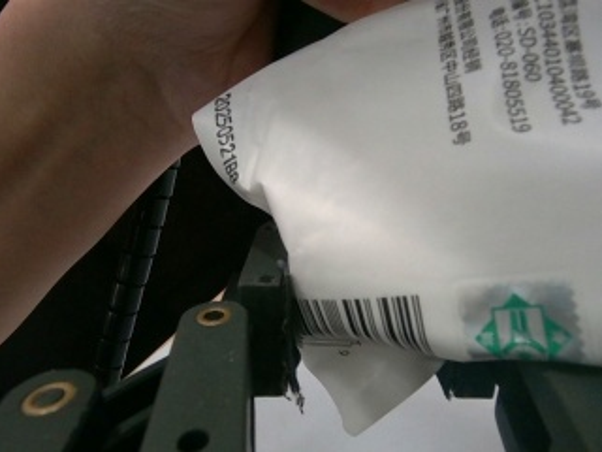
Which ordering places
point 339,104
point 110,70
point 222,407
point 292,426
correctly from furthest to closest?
point 292,426 → point 110,70 → point 339,104 → point 222,407

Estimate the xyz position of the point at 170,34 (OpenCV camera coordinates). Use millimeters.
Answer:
(-38, -56, 120)

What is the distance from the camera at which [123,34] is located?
0.396 ft

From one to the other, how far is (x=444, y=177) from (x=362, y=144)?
0.051 feet

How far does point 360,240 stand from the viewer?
70 millimetres

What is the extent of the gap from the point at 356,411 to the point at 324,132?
59 mm

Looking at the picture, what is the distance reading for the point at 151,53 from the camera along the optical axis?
0.410 feet

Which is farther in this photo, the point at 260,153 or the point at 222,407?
the point at 260,153

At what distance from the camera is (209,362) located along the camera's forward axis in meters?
0.061

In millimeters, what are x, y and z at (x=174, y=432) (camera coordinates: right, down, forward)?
(-15, 25, 50)

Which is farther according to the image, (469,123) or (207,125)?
(207,125)

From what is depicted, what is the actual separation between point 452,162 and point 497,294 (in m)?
0.021

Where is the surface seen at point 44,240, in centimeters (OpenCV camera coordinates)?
(-9.2, 0.5, 15.1)

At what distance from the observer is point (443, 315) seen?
0.062 meters

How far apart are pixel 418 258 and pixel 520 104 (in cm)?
2.8

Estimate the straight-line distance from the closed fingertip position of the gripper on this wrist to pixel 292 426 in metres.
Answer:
0.168

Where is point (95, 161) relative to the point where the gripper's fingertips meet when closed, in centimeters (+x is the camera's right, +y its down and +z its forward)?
(-8.4, -2.8, 3.0)

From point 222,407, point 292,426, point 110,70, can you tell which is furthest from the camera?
point 292,426

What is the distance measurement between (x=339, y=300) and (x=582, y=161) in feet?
0.142

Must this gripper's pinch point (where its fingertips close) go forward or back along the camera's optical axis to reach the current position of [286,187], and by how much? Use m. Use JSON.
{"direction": "back", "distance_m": 0.033}

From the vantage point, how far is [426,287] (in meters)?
0.064

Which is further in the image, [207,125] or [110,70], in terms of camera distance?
[110,70]

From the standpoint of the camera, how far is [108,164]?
14.4 cm

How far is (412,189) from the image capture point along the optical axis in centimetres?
6.6

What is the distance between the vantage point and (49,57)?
122mm

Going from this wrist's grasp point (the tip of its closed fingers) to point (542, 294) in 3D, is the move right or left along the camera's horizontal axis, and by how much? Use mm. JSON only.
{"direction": "right", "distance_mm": 20}
